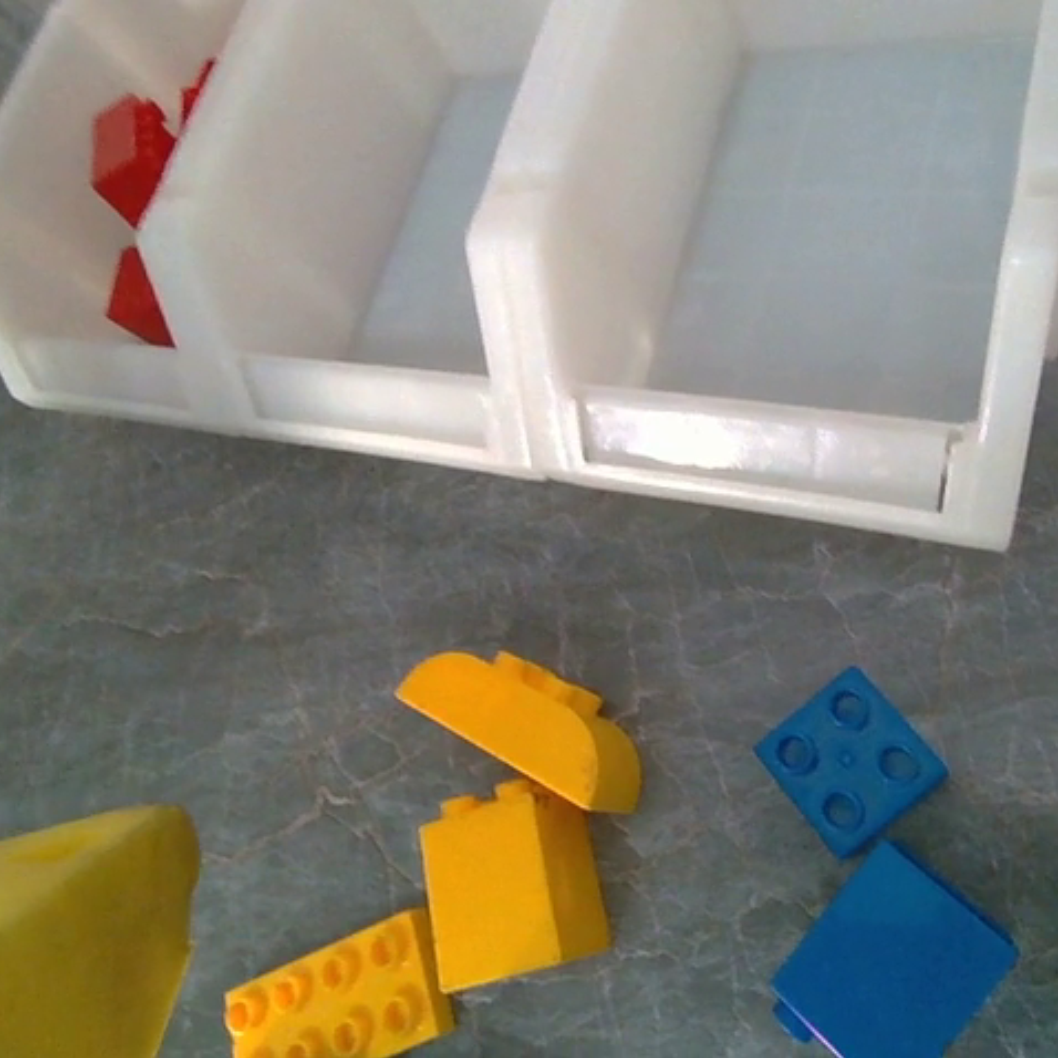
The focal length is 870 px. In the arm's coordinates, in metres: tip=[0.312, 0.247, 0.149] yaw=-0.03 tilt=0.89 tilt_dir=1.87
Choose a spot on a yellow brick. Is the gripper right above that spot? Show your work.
Yellow brick: at (507, 862)
Going straight down, the gripper lands at: (826, 855)
Error right in the picture ≈ -0.073 m
Error up in the picture ≈ -0.001 m
Picture right, in the arm's axes = (cos(yaw), sin(yaw)) = (cos(-0.03), sin(-0.03)) = (1.000, -0.030)
Picture up, in the arm's axes = (-sin(yaw), cos(yaw)) = (0.030, 1.000)
Move = error right × picture right + error up × picture up = -0.073 × (1.000, -0.030) + (-0.001) × (0.030, 1.000) = (-0.073, 0.001) m
New position = tip + move = (0.312, 0.247) + (-0.073, 0.001) = (0.239, 0.248) m
Length of the move = √((-0.073)² + 0.001²) = 0.073 m
Lined up (within 0.02 m)? 0.073 ≥ 0.02, so no
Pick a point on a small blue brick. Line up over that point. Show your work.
Small blue brick: at (853, 764)
Going straight down, the gripper lands at: (826, 855)
Error right in the picture ≈ 0.007 m
Error up in the picture ≈ 0.019 m
Picture right, in the arm's axes = (cos(yaw), sin(yaw)) = (cos(-0.03), sin(-0.03)) = (1.000, -0.030)
Picture up, in the arm's axes = (-sin(yaw), cos(yaw)) = (0.030, 1.000)
Move = error right × picture right + error up × picture up = 0.007 × (1.000, -0.030) + 0.019 × (0.030, 1.000) = (0.008, 0.019) m
New position = tip + move = (0.312, 0.247) + (0.008, 0.019) = (0.320, 0.266) m
Length of the move = √(0.008² + 0.019²) = 0.021 m
Lined up before moving (within 0.02 m)? 0.021 ≥ 0.02, so no
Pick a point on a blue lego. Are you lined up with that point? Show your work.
Blue lego: at (901, 961)
Going straight down, the gripper lands at: (826, 855)
Error right in the picture ≈ 0.016 m
Error up in the picture ≈ -0.020 m
Picture right, in the arm's axes = (cos(yaw), sin(yaw)) = (cos(-0.03), sin(-0.03)) = (1.000, -0.030)
Picture up, in the arm's axes = (-sin(yaw), cos(yaw)) = (0.030, 1.000)
Move = error right × picture right + error up × picture up = 0.016 × (1.000, -0.030) + (-0.020) × (0.030, 1.000) = (0.015, -0.020) m
New position = tip + move = (0.312, 0.247) + (0.015, -0.020) = (0.327, 0.227) m
Length of the move = √(0.015² + (-0.020)²) = 0.025 m
Lined up (within 0.02 m)? 0.025 ≥ 0.02, so no
